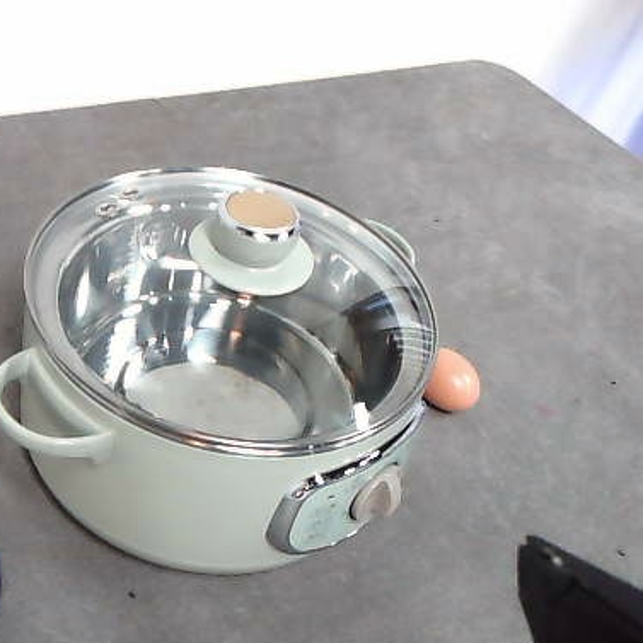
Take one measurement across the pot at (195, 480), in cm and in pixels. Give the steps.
Physical size ≈ 22.0 cm
Opposite edges: (25, 308), (413, 438)
Size in pixels = sqrt((413 - 25)^2 + (438 - 308)^2) = 409 px
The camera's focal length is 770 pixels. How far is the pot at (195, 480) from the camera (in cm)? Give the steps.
Distance from the camera = focal length * physical size / size in pixels = 770 * 22.0 / 409 = 41.4 cm
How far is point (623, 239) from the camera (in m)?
0.844
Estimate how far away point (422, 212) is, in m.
0.806
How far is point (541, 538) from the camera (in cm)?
55.1
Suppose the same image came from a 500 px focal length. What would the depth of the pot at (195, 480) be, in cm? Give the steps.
Distance from the camera = focal length * physical size / size in pixels = 500 * 22.0 / 409 = 26.9 cm
